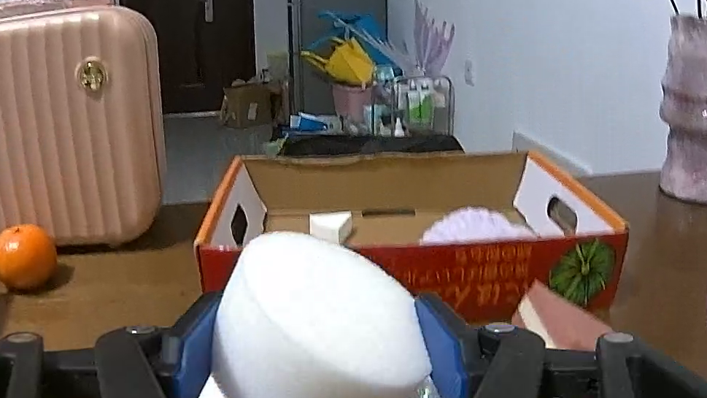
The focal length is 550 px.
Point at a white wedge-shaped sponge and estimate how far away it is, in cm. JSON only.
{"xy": [319, 350], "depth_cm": 11.4}
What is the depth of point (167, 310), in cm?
42.0
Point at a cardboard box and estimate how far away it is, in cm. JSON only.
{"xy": [396, 194], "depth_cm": 59.6}
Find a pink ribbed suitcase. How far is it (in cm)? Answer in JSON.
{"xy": [23, 112], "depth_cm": 45.8}
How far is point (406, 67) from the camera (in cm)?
238.1
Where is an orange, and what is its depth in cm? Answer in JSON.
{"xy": [23, 254], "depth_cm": 42.5}
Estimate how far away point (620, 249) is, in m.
0.38
